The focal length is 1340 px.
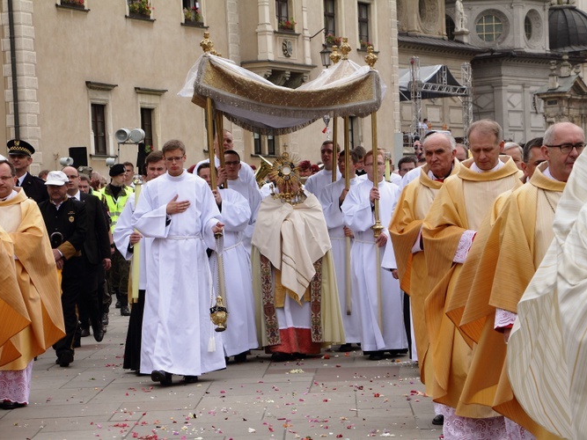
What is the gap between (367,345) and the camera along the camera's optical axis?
12841mm

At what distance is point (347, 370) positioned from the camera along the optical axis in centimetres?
1182

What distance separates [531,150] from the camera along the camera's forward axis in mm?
8315

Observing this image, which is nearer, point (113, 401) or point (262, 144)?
point (113, 401)

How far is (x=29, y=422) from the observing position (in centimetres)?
945

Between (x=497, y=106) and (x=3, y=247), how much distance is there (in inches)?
2041

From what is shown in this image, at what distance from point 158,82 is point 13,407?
2471 cm

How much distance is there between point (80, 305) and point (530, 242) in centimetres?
795

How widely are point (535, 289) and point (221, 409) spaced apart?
473cm

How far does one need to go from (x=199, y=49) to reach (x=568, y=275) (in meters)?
31.4

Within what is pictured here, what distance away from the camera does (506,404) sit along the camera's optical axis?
21.7 feet

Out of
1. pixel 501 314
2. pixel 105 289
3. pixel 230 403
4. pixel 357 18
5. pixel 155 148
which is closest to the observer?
pixel 501 314

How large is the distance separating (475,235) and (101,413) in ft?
11.5

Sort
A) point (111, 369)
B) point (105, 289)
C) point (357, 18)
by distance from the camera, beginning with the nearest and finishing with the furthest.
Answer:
point (111, 369), point (105, 289), point (357, 18)

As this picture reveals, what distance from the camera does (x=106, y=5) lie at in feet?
106

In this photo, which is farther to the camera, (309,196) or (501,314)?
(309,196)

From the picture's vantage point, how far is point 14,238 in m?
10.0

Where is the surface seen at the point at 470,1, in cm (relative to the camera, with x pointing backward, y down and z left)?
(-6006, -983, -795)

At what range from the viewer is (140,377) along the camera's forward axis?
38.6 ft

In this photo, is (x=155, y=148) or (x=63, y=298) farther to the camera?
(x=155, y=148)

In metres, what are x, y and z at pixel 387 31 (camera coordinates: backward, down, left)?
(-43.96, -6.21, -3.10)

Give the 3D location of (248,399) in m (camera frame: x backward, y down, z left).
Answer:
(-10.10, 1.36, 0.34)

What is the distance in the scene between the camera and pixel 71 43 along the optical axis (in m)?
31.3
